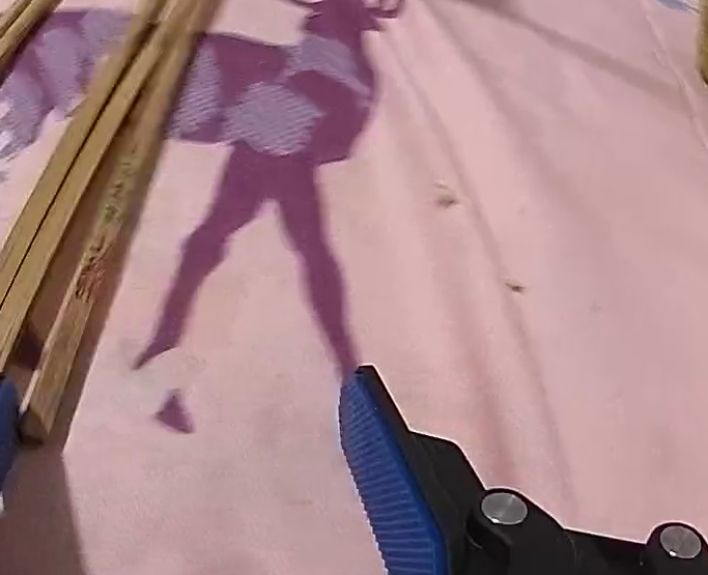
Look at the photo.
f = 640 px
Prompt: How far off is point 418,417 from whoever took this picture? [mm]
Response: 140 mm

Prompt: How far off is point 543,443 from whoever took this picture? [mm]
Response: 144 mm

Prompt: How far off is point 24,424 from whoever took this picture? [mm]
Response: 110 mm

